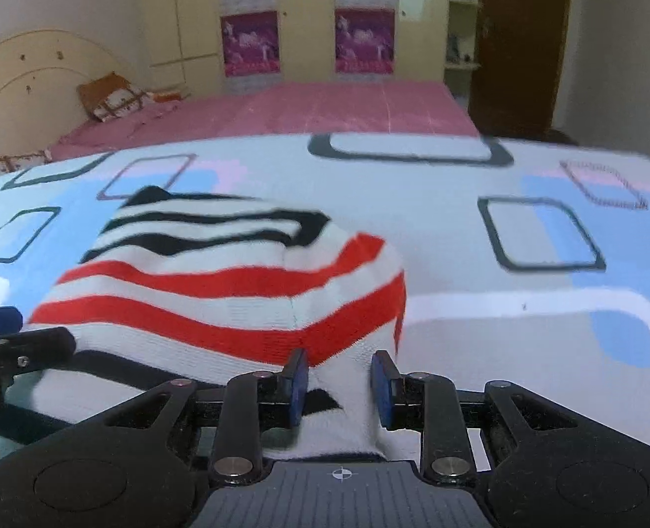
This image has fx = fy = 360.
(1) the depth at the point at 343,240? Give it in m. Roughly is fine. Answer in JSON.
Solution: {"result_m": 0.2}
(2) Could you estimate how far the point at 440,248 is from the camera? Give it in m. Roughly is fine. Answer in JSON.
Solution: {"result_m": 0.3}
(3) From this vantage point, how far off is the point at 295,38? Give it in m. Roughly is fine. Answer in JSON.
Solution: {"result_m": 2.1}
